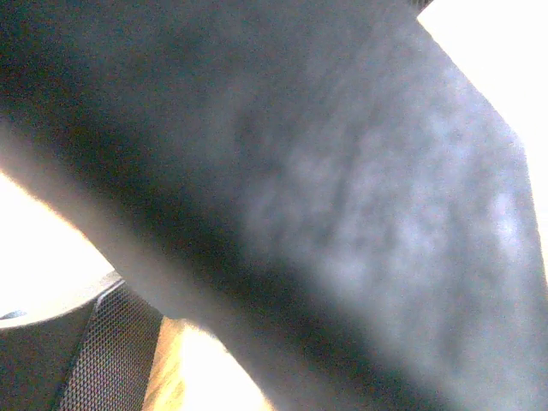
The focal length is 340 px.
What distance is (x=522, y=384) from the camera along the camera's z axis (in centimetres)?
3.1
